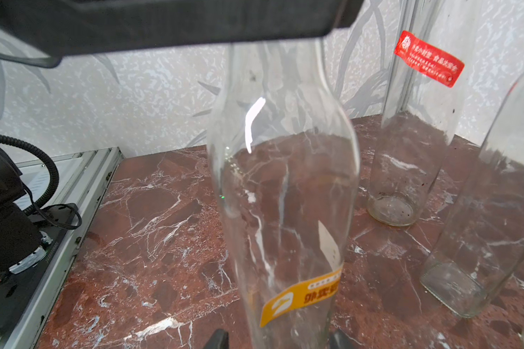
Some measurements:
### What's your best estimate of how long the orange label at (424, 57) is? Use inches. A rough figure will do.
3 inches

